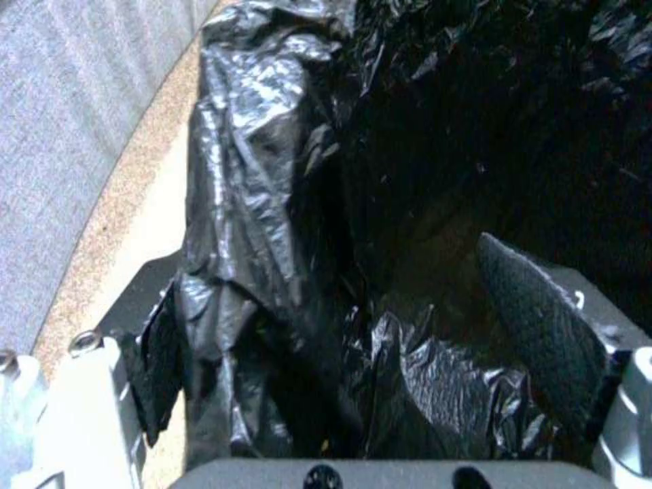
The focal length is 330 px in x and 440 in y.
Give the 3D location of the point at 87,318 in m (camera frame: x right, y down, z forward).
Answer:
(-0.254, 0.061, 0.348)

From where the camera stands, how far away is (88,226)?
14.79 inches

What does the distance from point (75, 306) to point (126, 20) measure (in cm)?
24.4

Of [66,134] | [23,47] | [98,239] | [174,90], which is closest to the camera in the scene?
[23,47]

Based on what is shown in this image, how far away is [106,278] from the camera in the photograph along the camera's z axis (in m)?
0.362

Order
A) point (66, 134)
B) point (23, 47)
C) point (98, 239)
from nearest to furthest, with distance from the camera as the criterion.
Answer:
point (23, 47) < point (66, 134) < point (98, 239)

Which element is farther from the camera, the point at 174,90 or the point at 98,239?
the point at 174,90

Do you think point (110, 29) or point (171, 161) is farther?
point (171, 161)

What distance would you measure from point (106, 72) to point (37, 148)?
0.099m

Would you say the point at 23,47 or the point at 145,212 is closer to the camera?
the point at 23,47

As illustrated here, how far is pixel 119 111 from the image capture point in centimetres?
38.9

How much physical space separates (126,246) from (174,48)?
0.222m

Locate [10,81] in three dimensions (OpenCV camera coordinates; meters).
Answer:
(-0.263, -0.100, 0.272)

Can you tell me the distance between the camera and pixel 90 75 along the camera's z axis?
34.2cm

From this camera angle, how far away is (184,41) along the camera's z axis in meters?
0.475

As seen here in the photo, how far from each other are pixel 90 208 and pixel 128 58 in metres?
0.138

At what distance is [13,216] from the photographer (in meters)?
0.291

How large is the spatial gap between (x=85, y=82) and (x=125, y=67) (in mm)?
56

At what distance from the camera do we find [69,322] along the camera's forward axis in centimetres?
34.2

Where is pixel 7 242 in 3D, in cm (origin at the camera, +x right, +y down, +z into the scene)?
(-28.3, 0.0, 29.0)

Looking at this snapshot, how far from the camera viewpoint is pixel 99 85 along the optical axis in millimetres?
355

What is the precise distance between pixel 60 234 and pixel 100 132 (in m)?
0.093

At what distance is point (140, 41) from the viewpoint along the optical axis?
0.396 meters
